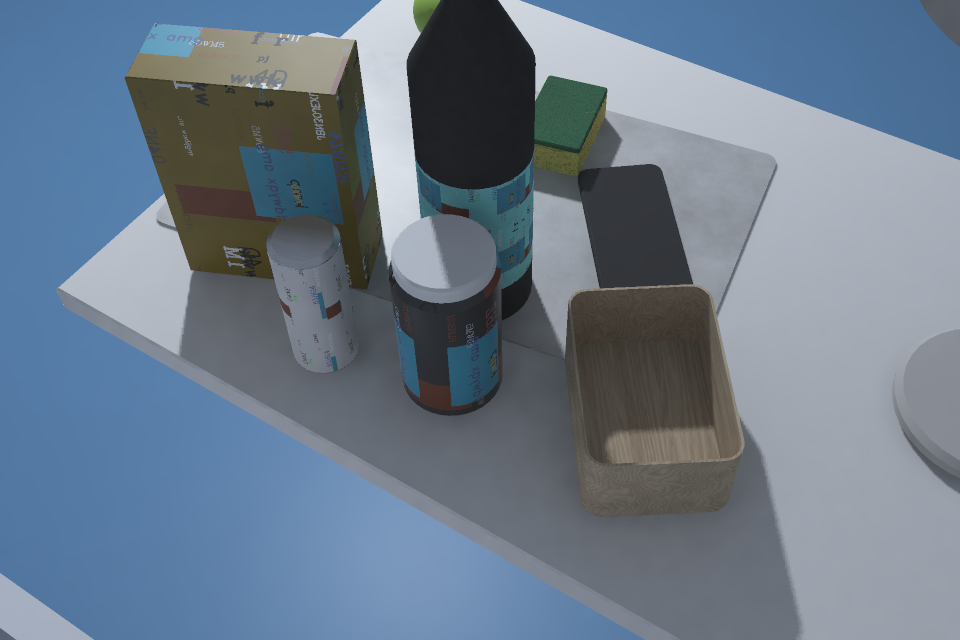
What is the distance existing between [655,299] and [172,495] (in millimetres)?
1263

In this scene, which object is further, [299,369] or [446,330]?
[299,369]

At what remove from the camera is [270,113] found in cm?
80.3

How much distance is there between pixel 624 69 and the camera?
1118 mm

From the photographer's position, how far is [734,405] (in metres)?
0.779

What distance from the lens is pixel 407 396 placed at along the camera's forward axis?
87.8cm

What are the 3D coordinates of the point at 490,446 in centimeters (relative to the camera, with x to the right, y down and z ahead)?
(0.8, 9.6, 84.8)

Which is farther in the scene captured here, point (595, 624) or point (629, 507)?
point (595, 624)

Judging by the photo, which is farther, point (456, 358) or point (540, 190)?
point (540, 190)

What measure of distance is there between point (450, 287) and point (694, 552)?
25.5 centimetres

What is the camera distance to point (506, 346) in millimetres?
906

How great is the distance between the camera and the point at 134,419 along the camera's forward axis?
1.991 m

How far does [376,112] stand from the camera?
108.3 cm

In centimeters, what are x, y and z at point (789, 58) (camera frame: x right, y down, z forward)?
(70.7, -59.7, 256.5)

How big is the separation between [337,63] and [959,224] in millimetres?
557

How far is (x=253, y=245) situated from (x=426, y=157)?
20.3 cm

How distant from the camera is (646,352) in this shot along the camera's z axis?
892 millimetres
